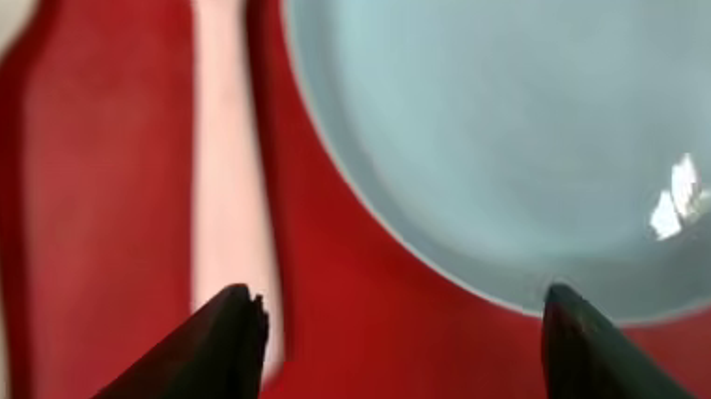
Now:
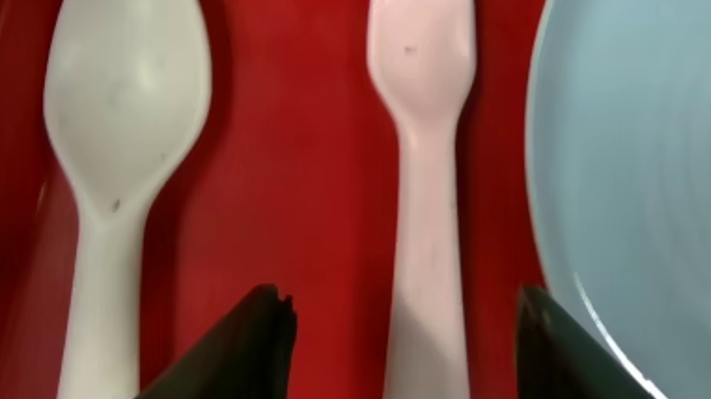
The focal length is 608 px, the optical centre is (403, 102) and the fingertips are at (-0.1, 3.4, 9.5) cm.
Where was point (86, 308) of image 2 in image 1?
out of view
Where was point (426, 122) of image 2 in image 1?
out of view
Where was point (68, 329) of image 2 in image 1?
out of view
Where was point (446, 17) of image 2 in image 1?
out of view
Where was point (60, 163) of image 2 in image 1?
out of view
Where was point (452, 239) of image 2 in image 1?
[243, 82]
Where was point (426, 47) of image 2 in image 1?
out of view
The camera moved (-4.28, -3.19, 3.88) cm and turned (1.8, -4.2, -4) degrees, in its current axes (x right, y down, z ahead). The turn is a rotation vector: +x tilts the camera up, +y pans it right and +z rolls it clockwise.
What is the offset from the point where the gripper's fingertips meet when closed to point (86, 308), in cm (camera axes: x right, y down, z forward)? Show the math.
Match in image 1: out of view, so can't triangulate
Depth ≈ 11.9 cm
Right of the camera = (x − centre x) × depth / focal length = (86 − 403) × 11.9 / 608 = -6.2 cm
Down from the camera = (y − centre y) × depth / focal length = (308 − 102) × 11.9 / 608 = 4.0 cm
Offset = (right, down, depth) − fingertips = (-6.2, 4.0, 11.9) − (-0.1, 3.4, 9.5) = (-6.1, 0.6, 2.4) cm
Between the fingers? no
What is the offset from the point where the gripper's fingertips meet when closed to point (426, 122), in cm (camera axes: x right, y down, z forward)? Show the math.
Match in image 1: out of view, so can't triangulate
Depth ≈ 13.6 cm
Right of the camera = (x − centre x) × depth / focal length = (426 − 403) × 13.6 / 608 = 0.5 cm
Down from the camera = (y − centre y) × depth / focal length = (122 − 102) × 13.6 / 608 = 0.4 cm
Offset = (right, down, depth) − fingertips = (0.5, 0.4, 13.6) − (-0.1, 3.4, 9.5) = (0.6, -3.0, 4.1) cm
Between the fingers? no
